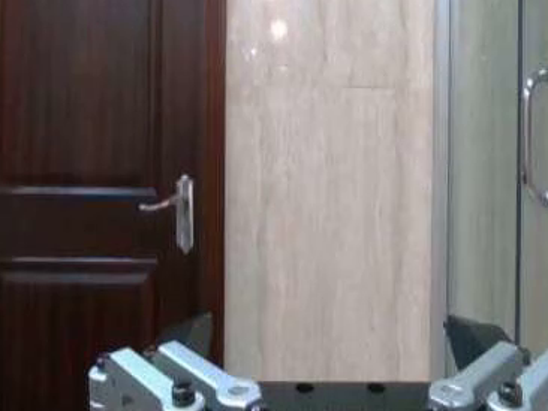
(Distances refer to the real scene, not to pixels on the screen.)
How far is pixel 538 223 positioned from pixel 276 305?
631 millimetres

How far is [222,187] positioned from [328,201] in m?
0.258

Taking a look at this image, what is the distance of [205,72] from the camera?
1.160 m

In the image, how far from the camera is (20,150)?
129.6 cm

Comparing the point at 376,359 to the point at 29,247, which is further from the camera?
the point at 29,247

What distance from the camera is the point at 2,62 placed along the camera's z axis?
128.5 cm

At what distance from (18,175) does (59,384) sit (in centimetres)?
42.5

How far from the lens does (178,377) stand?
0.143m

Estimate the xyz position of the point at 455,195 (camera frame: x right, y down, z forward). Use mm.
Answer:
(443, -20, 1157)

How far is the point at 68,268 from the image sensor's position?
4.294 ft

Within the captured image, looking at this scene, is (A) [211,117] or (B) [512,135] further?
(A) [211,117]

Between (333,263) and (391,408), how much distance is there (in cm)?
107.1

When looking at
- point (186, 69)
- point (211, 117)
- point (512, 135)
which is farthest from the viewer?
point (186, 69)

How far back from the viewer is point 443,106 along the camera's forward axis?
1.148 meters

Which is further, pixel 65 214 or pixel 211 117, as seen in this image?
pixel 65 214

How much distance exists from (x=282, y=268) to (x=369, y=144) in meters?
0.312

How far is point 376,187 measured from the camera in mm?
1182

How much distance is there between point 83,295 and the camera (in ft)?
4.303

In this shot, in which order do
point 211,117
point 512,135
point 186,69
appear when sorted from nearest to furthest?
point 512,135, point 211,117, point 186,69

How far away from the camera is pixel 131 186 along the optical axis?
1.294 m

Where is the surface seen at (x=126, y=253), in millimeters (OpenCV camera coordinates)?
(-384, 91, 1303)

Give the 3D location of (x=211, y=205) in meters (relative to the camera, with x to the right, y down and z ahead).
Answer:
(-0.147, -0.002, 1.170)

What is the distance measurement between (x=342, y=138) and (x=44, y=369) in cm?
89.9
